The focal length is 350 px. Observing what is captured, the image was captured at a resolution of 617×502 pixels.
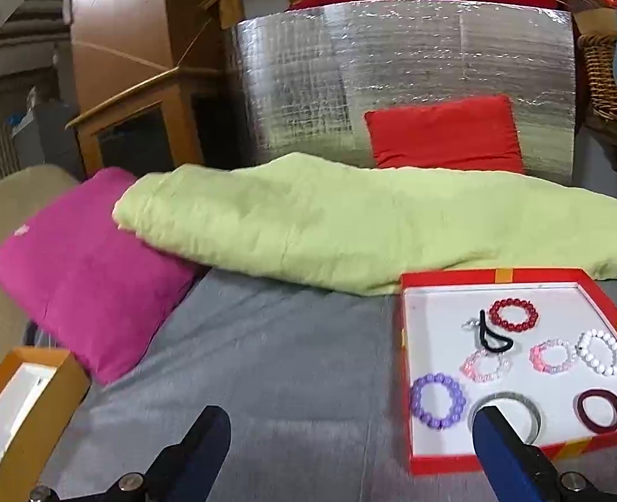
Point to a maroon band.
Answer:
(599,410)

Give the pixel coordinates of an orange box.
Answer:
[2,456]

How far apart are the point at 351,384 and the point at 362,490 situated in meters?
0.119

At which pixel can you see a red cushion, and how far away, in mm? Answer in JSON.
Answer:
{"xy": [444, 133], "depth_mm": 847}

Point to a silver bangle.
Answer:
(506, 410)

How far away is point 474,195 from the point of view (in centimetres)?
49.3

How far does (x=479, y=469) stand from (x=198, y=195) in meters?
0.476

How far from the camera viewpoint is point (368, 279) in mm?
447

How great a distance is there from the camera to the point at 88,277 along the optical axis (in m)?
0.448

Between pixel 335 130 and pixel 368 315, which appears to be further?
pixel 335 130

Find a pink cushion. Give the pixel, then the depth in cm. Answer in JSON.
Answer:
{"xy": [82, 273], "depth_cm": 44.9}

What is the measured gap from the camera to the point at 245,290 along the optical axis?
514mm

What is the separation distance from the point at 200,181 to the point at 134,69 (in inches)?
23.16

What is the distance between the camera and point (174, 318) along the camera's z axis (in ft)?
1.610

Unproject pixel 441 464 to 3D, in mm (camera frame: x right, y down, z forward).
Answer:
(95, 152, 206)

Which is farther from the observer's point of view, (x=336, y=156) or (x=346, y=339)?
(x=336, y=156)

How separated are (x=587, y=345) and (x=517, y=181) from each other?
0.345 metres

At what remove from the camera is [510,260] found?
1.389 feet

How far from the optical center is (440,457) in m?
0.203

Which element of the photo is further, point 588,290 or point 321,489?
point 588,290

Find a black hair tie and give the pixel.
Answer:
[495,340]

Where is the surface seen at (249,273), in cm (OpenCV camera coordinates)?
(-8.2, 3.0, 48.0)

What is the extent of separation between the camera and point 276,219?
0.473m
